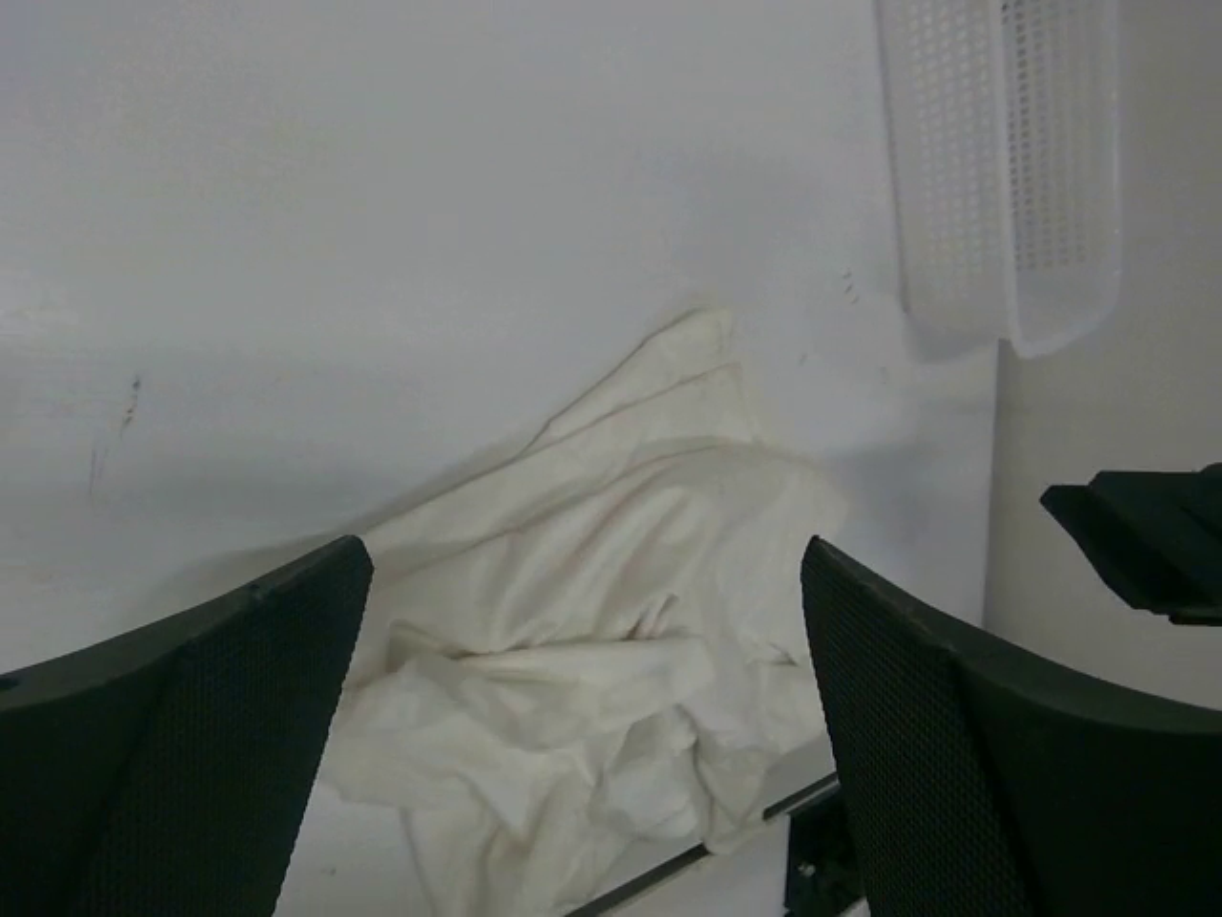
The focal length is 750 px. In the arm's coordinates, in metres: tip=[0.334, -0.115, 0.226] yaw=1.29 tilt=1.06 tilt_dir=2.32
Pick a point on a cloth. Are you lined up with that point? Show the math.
Cloth: at (583, 677)
Spot straight below the gripper: (249, 491)
Gap right in the image: about 0.148 m
Gap up in the image: about -0.100 m
Image right, in the arm's axes = (cos(yaw), sin(yaw)) = (cos(1.29), sin(1.29)) = (0.277, 0.961)
Image up, in the arm's axes = (-sin(yaw), cos(yaw)) = (-0.961, 0.277)
Move = gap right * image right + gap up * image up = 0.148 * (0.277, 0.961) + (-0.100) * (-0.961, 0.277) = (0.137, 0.115) m
New position = tip + move = (0.334, -0.115) + (0.137, 0.115) = (0.471, 0.000) m
Length of the move = sqrt(0.137^2 + 0.115^2) = 0.179 m
Lined up (within 0.02 m)? 0.179 >= 0.02, so no
